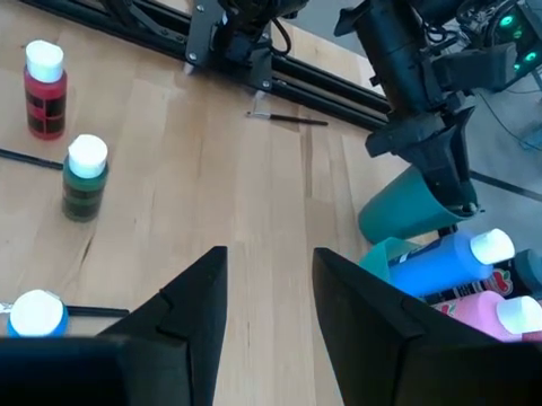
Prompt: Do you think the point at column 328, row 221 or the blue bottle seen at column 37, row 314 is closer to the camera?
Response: blue bottle seen at column 37, row 314

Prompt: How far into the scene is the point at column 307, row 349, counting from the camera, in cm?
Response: 38.4

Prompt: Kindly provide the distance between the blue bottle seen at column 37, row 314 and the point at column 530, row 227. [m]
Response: 2.879

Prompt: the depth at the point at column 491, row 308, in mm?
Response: 330

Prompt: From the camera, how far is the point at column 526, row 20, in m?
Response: 2.985

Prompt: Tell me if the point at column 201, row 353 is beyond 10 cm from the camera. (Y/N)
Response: N.

